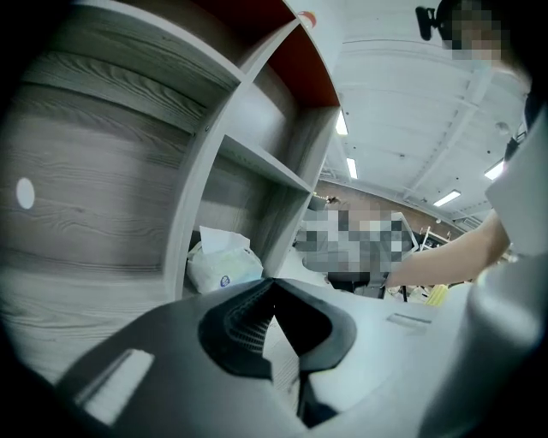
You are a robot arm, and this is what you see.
estimated depth of the spot at (352, 269): 7.2 inches
the spot at (209, 148) to the spot at (259, 263) straight line: 10.3 inches
depth reading for the spot at (354, 160): 108.1 inches
direct distance the spot at (296, 97)–the spot at (354, 160): 128.7 inches
closer: the spot at (296, 97) or the spot at (209, 148): the spot at (209, 148)
sensor-to-spot at (259, 232) distance: 15.9 inches
the spot at (259, 263) range from camera: 11.8 inches
